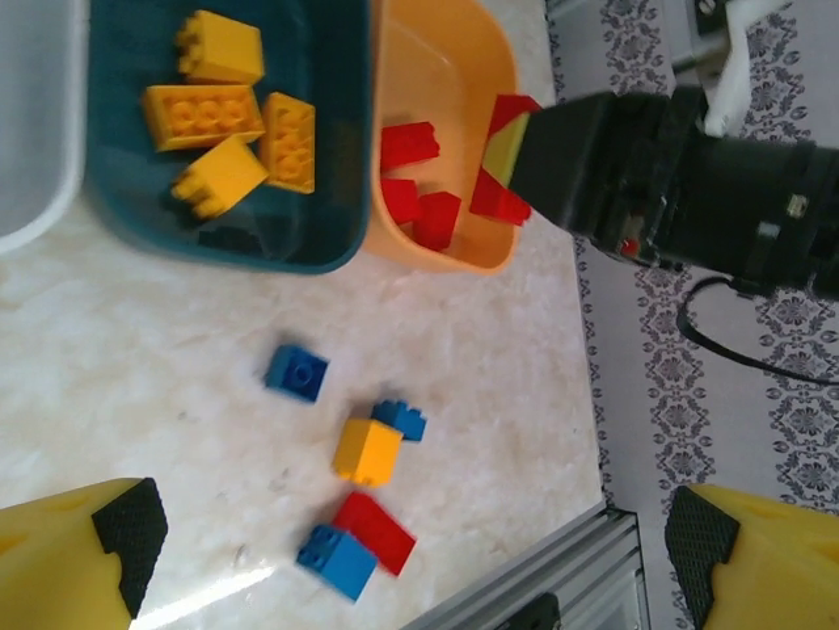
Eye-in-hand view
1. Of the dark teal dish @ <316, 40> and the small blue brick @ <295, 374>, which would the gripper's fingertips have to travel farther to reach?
The dark teal dish.
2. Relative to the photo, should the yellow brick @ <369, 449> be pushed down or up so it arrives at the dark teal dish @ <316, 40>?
Up.
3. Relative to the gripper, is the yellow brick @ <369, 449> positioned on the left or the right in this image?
Left.
